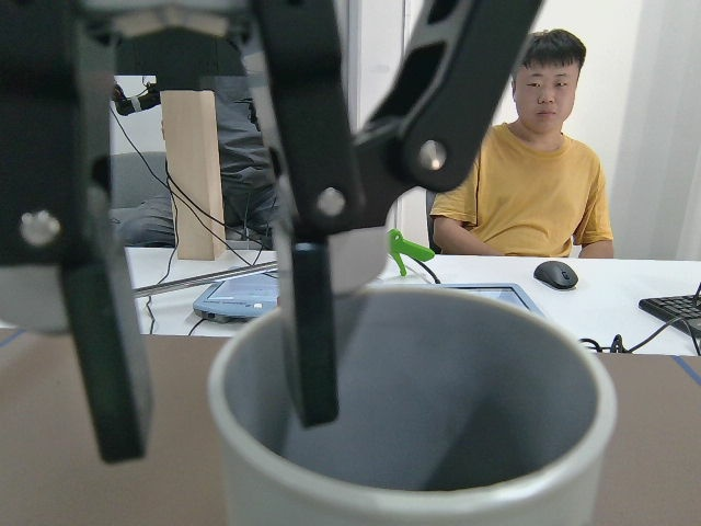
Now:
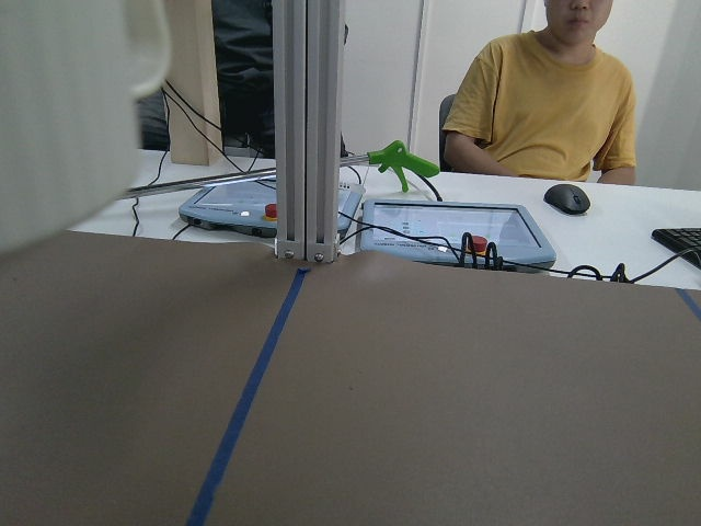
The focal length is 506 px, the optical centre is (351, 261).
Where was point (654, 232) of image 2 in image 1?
[641, 302]
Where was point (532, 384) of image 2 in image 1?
hidden
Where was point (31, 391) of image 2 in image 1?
[92, 491]
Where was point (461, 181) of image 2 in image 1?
[454, 263]
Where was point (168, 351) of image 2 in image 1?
[215, 444]
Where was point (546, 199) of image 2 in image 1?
[536, 277]
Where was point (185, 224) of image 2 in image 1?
[199, 318]
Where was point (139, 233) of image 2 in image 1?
[156, 331]
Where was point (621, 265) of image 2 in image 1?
[618, 336]
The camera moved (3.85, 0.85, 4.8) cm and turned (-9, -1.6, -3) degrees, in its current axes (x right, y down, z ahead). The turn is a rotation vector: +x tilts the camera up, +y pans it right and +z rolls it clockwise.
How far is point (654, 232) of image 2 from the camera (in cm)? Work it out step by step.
In image 1: (641, 302)
Lens distortion: small
Without the rotation = (641, 302) rotated by (9, 1.6, 3) degrees = (659, 238)
Disparity in y = 238 - 232 = 6 px, too small to triangulate
Depth by eye ≈ 92.1 cm
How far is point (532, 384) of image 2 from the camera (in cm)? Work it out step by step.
In image 1: hidden, so can't triangulate
Depth by eye ≈ 40.0 cm
